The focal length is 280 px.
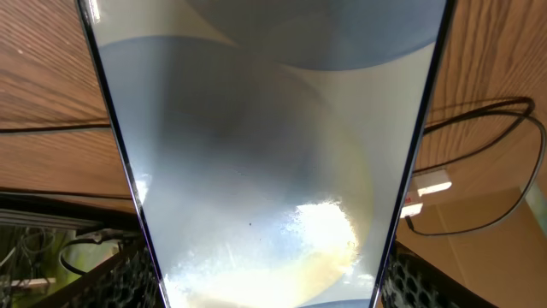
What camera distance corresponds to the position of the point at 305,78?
65 mm

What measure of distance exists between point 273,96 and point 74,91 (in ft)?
0.549

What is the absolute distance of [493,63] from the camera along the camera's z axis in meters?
0.213

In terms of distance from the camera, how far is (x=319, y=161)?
73 mm

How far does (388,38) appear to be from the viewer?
0.060 metres

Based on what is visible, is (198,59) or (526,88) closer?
(198,59)

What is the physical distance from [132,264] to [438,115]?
297 millimetres

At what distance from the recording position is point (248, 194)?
7.8 cm

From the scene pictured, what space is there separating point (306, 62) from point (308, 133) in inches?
0.68

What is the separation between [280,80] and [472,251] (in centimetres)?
90.4

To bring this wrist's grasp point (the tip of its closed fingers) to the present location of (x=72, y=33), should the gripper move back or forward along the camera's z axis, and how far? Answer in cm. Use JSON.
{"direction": "forward", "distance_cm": 4.2}

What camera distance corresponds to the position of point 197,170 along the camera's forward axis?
75 millimetres

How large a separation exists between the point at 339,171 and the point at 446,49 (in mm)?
172

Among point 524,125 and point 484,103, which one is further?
point 524,125

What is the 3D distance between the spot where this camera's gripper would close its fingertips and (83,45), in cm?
14.4

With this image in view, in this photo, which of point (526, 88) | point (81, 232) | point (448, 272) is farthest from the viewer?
point (448, 272)

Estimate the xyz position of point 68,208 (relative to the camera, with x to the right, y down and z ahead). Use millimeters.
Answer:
(-259, 68, 346)

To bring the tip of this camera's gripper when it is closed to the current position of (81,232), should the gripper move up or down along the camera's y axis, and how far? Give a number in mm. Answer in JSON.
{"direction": "down", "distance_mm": 78}

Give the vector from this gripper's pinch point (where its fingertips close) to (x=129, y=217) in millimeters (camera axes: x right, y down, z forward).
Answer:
(-221, 63, 328)

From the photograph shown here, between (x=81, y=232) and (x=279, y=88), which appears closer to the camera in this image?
(x=279, y=88)

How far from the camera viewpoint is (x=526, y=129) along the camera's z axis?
0.354m

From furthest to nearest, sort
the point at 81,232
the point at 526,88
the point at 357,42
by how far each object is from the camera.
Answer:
the point at 81,232 → the point at 526,88 → the point at 357,42

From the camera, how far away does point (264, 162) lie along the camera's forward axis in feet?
0.241

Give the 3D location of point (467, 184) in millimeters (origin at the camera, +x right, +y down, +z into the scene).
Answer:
(434, 67, 618)

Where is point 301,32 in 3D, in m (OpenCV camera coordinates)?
(0.006, -0.026, 0.060)

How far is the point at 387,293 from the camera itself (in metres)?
0.088

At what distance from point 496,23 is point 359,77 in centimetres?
17.6
